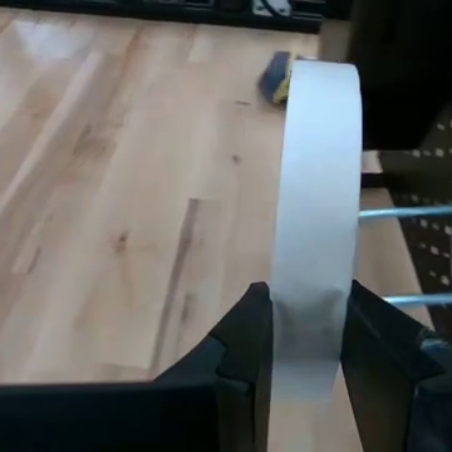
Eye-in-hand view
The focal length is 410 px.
Teleop here, how wide is the white tape roll at column 319, row 177 so I can set the jaws? Answer: 18mm
Measure the white tape roll at column 319, row 177 for me, longest side. Answer: 88mm
Tell me the distance from the viewpoint to the white tape roll at column 319, row 177. Answer: 93mm
